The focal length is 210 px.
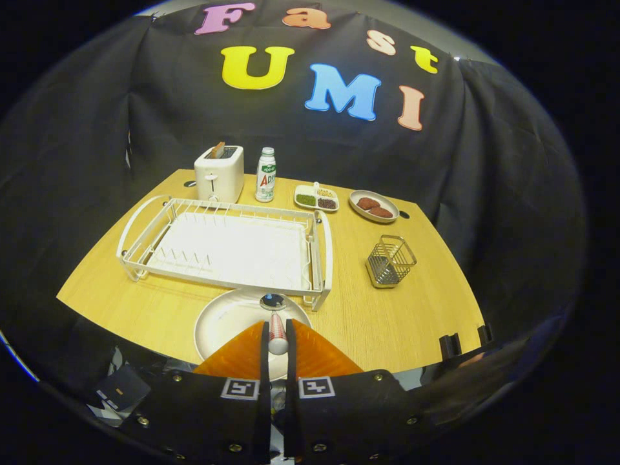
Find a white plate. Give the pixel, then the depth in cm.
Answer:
(224, 320), 30.5 cm

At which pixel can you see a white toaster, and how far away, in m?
(219, 174), 0.521 m

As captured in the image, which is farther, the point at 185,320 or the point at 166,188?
the point at 166,188

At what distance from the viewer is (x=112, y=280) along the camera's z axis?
297 millimetres

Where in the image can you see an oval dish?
(374, 205)

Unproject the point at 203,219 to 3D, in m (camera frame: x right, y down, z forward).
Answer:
(-0.289, -0.042, 0.528)

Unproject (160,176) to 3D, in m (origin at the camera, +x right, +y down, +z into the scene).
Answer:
(-0.759, -0.349, 0.862)

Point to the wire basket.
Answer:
(391, 260)

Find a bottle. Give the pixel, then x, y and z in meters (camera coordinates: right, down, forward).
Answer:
[265, 175], at (-0.126, -0.192, 0.594)

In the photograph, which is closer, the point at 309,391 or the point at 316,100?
the point at 309,391

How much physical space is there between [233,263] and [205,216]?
207 mm

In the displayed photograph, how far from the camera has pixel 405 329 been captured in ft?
1.199

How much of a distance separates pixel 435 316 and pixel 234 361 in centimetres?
49.0

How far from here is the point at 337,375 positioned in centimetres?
7.4

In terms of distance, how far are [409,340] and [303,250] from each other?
0.342 metres

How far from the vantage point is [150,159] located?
0.789m

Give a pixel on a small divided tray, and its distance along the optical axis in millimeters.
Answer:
(316,199), 734 millimeters

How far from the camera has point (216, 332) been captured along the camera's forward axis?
0.283m

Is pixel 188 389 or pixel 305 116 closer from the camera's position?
pixel 188 389

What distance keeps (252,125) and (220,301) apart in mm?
860

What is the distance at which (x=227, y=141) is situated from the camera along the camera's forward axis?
0.843 meters

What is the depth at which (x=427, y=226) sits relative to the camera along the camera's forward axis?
0.800 metres

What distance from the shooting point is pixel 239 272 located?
1.360 ft
